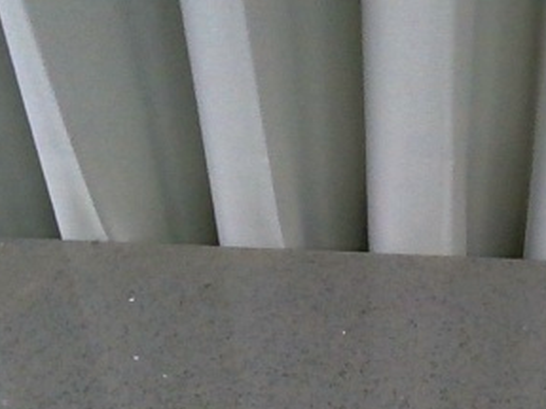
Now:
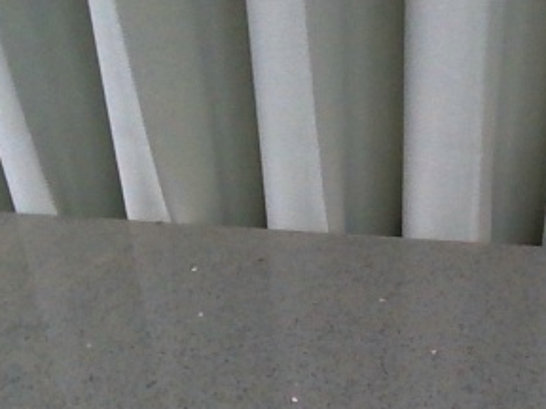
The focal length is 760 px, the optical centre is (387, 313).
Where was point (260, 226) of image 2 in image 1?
[210, 242]
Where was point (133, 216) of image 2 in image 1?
[67, 235]
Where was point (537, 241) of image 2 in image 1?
[518, 252]
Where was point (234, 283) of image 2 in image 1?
[176, 315]
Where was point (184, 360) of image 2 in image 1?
out of view
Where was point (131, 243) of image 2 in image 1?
[62, 268]
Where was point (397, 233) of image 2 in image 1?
[362, 247]
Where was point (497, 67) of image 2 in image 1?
[468, 62]
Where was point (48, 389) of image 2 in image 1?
out of view
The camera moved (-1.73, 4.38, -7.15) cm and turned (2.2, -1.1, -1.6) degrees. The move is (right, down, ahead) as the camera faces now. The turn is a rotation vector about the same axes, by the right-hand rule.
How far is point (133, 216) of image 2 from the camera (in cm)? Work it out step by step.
In image 1: (67, 235)
Lens distortion: small
Without the rotation = (67, 235) rotated by (-2.2, 1.1, 1.6) degrees = (87, 256)
Parallax in x = 87 - 133 = -46 px
Pixels from centre = 87 - 387 = -300 px
Depth = (focal length * move right - pixels from centre * move ahead) / parallax = (760 * (-1.73) - (-300) * (-7.15)) / (-46) = (-1314.8 - 2145) / (-46) = -3459.8 / (-46) = 75.2 cm
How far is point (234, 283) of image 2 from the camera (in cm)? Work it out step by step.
In image 1: (176, 315)
Lens distortion: small
Without the rotation = (176, 315) rotated by (-2.2, 1.1, 1.6) degrees = (191, 338)
Parallax in y = 338 - 283 = 55 px
Pixels from centre = 338 - 313 = 25 px
Depth = (focal length * move down - pixels from centre * move ahead) / parallax = (760 * 4.38 - 25 * (-7.15)) / 55 = (3328.8 - (-178.75)) / 55 = 3507.55 / 55 = 63.8 cm
